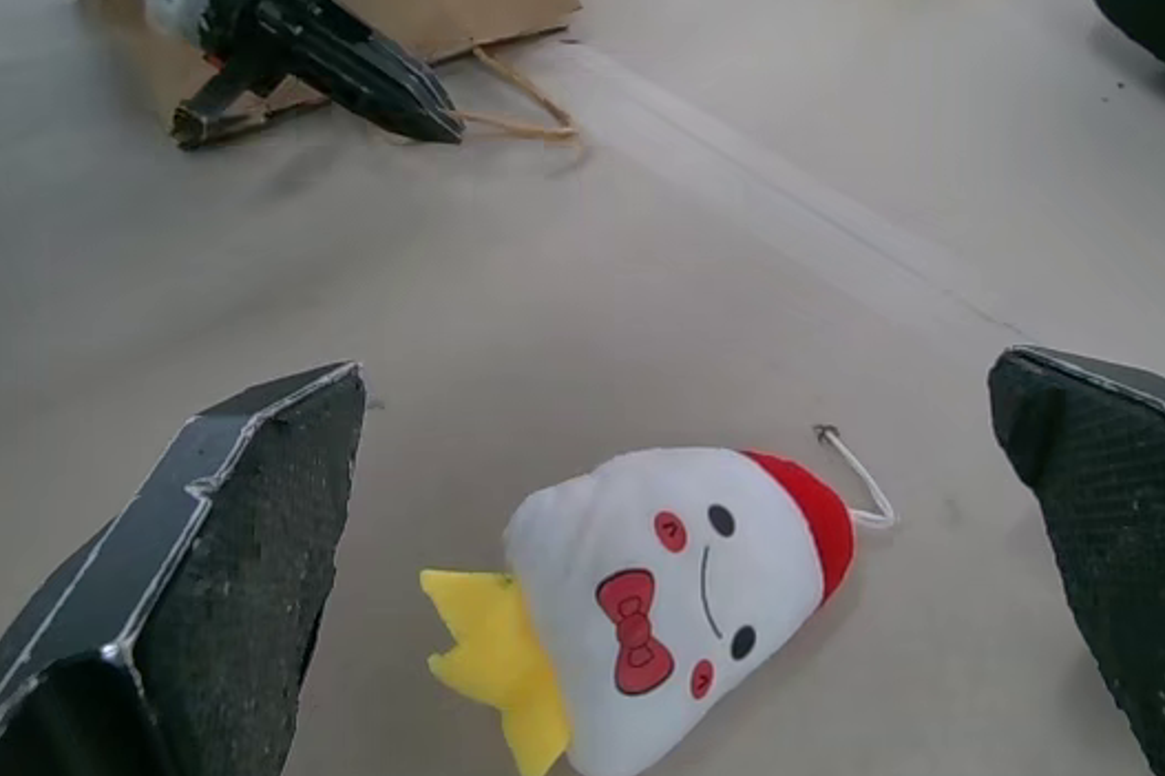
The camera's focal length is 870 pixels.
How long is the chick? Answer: The estimate for the length of the chick is 10.3 cm.
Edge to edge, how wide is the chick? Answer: To grasp the chick, the gripper must open about 6.7 cm.
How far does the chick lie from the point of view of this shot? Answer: In this image, the depth of the chick is roughly 20.4 cm.
